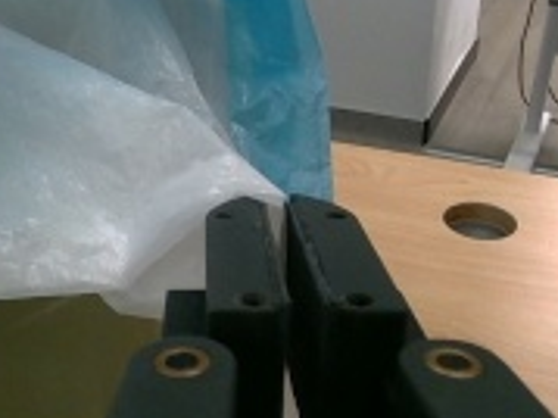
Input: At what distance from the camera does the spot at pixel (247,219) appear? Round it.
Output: It's roughly 4 inches from the lens.
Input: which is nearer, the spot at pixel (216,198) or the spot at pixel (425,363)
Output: The spot at pixel (425,363) is the nearer one.
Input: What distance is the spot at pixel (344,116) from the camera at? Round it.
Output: Maybe 80 inches.
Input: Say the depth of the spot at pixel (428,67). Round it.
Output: Maybe 74 inches.
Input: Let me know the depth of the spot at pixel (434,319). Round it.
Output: 16 inches, roughly.
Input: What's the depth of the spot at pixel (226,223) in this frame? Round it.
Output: It's about 4 inches away.
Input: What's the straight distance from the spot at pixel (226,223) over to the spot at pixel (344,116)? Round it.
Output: Around 77 inches, point to point.
